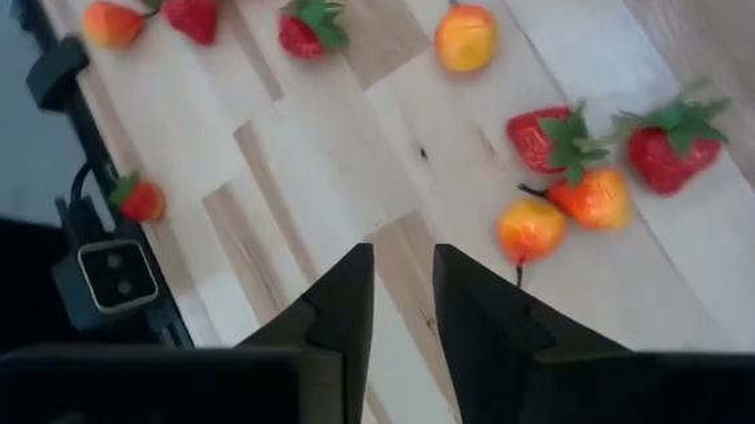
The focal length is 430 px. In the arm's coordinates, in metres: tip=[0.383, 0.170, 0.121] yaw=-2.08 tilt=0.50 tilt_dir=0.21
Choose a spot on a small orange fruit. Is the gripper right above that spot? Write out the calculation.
Small orange fruit: at (531, 223)
Spot straight below the gripper: (466, 223)
Gap right in the picture: about 0.032 m
Gap up in the picture: about 0.003 m
Picture right, in the arm's axes = (cos(yaw), sin(yaw)) = (cos(-2.08), sin(-2.08)) = (-0.487, -0.873)
Picture up, in the arm's axes = (-sin(yaw), cos(yaw)) = (0.873, -0.487)
Move = gap right * picture right + gap up * picture up = 0.032 * (-0.487, -0.873) + 0.003 * (0.873, -0.487) = (-0.013, -0.029) m
Target = tip + move = (0.383, 0.170) + (-0.013, -0.029) = (0.370, 0.141) m
Length of the move = sqrt((-0.013)^2 + (-0.029)^2) = 0.032 m
Lined up (within 0.02 m)? 0.032 >= 0.02, so no
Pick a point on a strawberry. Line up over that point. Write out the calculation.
Strawberry: at (311, 35)
Spot straight below the gripper: (466, 223)
Gap right in the picture: about -0.080 m
Gap up in the picture: about 0.102 m
Picture right, in the arm's axes = (cos(yaw), sin(yaw)) = (cos(-2.08), sin(-2.08)) = (-0.487, -0.873)
Picture up, in the arm's axes = (-sin(yaw), cos(yaw)) = (0.873, -0.487)
Move = gap right * picture right + gap up * picture up = -0.080 * (-0.487, -0.873) + 0.102 * (0.873, -0.487) = (0.128, 0.020) m
Target = tip + move = (0.383, 0.170) + (0.128, 0.020) = (0.511, 0.190) m
Length of the move = sqrt(0.128^2 + 0.020^2) = 0.130 m
Lined up before the move (within 0.02 m)? 0.130 >= 0.02, so no
